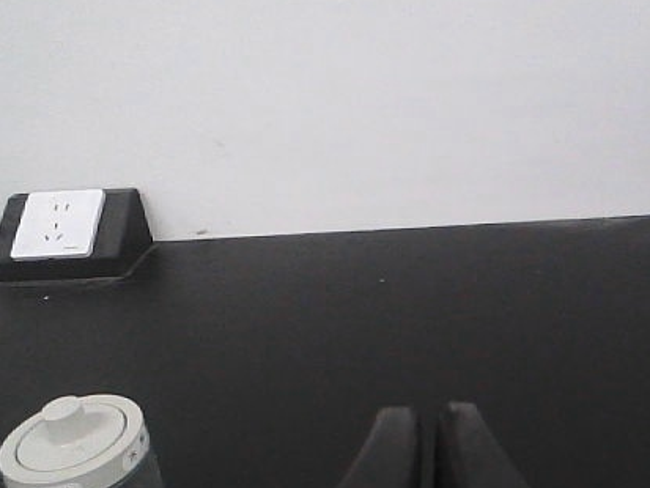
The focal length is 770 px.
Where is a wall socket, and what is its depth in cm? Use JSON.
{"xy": [57, 227], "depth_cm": 85.1}
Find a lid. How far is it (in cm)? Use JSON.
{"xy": [82, 444], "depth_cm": 44.8}
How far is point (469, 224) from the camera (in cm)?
90.2
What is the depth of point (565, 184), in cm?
88.1
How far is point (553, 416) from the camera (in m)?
0.574
